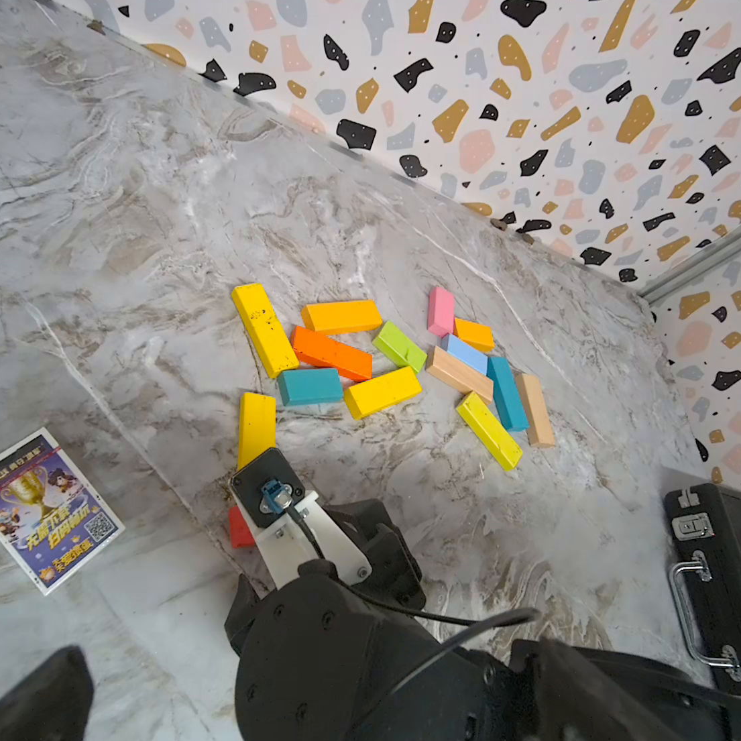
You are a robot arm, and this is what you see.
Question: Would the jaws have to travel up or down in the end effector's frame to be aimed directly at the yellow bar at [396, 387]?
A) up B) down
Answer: B)

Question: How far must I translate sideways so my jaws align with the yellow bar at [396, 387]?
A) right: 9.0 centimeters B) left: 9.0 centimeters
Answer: A)

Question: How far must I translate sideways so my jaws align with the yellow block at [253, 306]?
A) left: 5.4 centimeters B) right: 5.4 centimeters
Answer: A)

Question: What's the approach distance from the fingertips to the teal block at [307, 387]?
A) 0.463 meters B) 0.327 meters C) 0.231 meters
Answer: B)

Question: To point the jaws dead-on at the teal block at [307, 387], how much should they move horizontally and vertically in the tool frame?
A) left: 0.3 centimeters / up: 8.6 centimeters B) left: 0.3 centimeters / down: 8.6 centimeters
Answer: B)

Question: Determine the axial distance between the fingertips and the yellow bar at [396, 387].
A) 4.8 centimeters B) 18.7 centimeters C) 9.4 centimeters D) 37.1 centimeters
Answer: D)

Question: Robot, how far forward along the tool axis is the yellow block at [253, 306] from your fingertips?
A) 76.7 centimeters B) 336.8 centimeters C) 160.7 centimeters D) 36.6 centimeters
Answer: D)

